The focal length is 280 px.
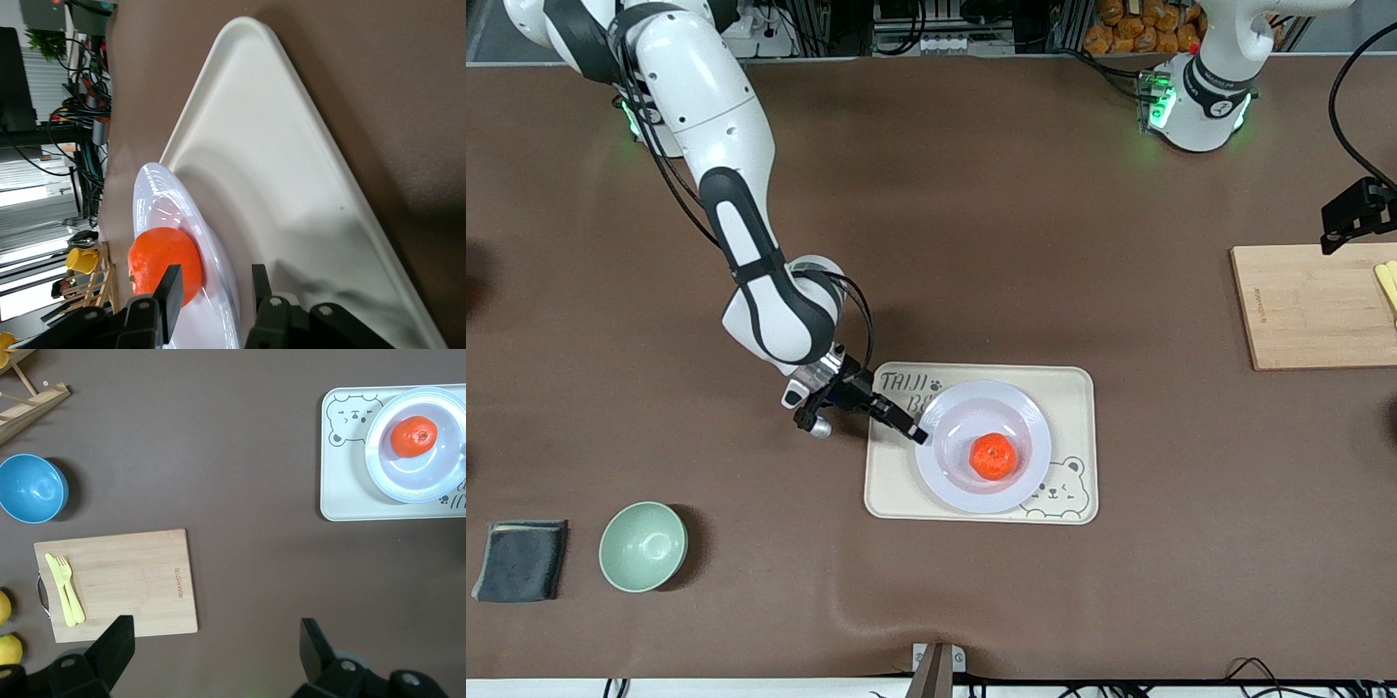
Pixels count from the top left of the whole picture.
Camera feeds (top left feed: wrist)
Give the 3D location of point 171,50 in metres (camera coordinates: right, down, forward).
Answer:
(-0.060, -0.117, 0.262)

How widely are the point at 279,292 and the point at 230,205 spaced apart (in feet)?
0.249

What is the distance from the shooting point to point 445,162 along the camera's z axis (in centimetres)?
9.1

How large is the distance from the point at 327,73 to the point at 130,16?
1.066ft

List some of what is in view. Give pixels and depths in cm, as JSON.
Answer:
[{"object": "orange", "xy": [161, 257], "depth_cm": 21.0}]

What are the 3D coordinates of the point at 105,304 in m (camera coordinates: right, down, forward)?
(-0.437, 0.435, 0.943)

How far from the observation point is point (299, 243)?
150 millimetres

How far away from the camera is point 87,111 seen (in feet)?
1.813

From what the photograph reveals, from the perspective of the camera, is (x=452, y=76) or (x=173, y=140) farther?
(x=173, y=140)

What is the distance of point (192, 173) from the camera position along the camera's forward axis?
251 millimetres

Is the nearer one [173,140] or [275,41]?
[275,41]

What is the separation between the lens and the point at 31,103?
0.737 m

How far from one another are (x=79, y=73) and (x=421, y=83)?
74.1 centimetres

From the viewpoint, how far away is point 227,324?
6.49 inches

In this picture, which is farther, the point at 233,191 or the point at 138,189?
the point at 138,189

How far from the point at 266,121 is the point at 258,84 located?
0.021m

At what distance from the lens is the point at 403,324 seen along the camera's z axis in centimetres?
10.7

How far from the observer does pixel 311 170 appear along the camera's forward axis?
0.134 m
